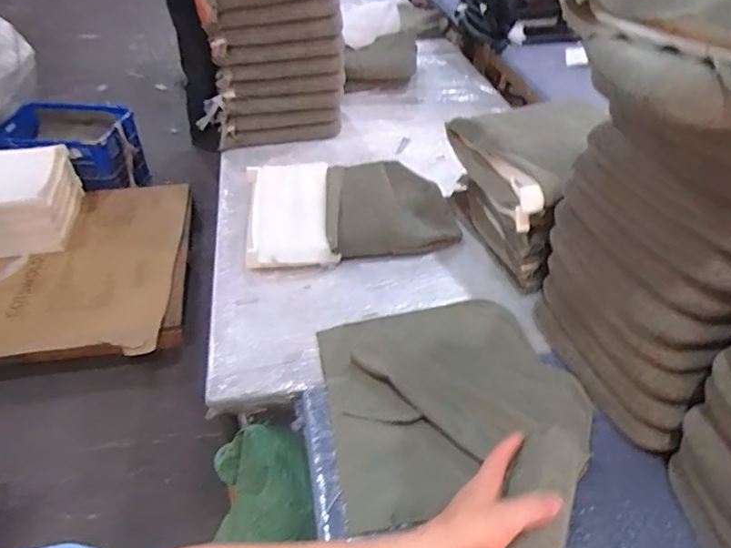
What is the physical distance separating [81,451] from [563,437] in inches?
63.56

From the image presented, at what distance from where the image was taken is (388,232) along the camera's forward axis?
4.747ft

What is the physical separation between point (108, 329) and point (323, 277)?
123.2cm

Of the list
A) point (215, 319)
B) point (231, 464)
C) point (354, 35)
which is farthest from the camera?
point (354, 35)

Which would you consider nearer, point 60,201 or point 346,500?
point 346,500

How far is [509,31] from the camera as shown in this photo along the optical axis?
2.340 metres

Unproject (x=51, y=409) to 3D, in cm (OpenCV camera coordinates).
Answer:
(-109.0, 47.0, 180.1)

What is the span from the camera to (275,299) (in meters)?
1.316

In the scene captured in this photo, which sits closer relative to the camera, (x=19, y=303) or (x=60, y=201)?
(x=19, y=303)

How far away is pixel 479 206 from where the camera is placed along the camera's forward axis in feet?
4.907

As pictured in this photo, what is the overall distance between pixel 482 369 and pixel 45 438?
146.5 cm

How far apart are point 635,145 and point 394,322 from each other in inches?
23.74

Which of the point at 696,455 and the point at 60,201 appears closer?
the point at 696,455

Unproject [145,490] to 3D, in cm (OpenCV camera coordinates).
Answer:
(-68.0, 66.8, 159.1)

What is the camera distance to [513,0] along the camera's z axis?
7.301ft

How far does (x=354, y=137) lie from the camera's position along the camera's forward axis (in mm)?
2029

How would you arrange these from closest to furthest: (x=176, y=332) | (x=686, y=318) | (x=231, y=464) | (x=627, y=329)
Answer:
(x=686, y=318)
(x=627, y=329)
(x=231, y=464)
(x=176, y=332)

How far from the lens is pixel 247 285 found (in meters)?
1.362

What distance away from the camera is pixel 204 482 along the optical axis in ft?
5.292

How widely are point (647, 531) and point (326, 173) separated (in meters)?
1.251

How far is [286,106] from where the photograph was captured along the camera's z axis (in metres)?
1.948

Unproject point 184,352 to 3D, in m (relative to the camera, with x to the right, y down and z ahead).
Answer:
(-0.711, 0.310, 2.034)

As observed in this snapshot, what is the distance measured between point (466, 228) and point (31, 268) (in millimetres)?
1844
